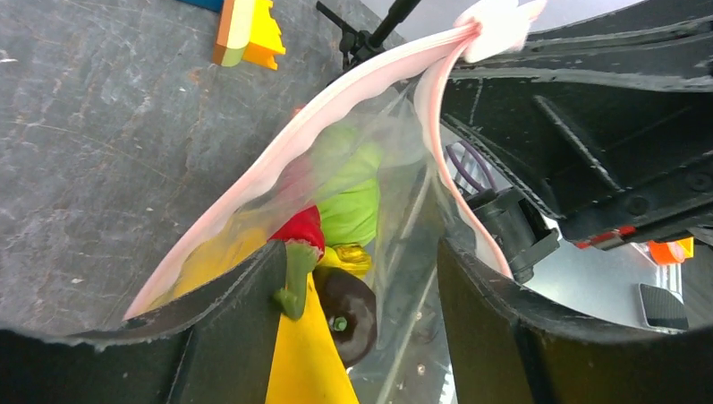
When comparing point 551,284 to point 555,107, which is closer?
point 555,107

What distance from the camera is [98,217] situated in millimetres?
311

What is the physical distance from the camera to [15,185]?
0.292m

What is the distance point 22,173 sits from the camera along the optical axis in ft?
0.971

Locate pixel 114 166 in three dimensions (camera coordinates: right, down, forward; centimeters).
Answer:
(-20.2, -3.0, 32.7)

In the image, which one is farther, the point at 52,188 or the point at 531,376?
the point at 52,188

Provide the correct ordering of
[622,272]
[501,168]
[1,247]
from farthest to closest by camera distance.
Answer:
[622,272]
[1,247]
[501,168]

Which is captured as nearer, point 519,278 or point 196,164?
point 519,278

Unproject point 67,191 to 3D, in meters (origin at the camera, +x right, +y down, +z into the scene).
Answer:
(-0.226, -0.008, 0.306)

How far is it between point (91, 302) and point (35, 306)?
33mm

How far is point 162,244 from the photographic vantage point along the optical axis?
0.327m

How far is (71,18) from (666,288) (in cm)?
94.9

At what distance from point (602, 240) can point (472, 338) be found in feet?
0.246

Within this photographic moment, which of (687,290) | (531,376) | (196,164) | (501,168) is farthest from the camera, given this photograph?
(687,290)

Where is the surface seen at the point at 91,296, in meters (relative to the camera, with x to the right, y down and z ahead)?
(-0.199, 0.071, 0.293)

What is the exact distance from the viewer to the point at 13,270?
0.277m

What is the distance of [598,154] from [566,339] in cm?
9.5

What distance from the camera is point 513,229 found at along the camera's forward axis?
33.1cm

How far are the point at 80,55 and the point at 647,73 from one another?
409 millimetres

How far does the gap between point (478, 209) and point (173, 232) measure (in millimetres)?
263

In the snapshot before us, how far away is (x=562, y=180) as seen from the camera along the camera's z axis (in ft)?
0.454

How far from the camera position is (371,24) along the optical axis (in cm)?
53.0

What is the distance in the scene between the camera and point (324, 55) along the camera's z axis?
0.473 metres
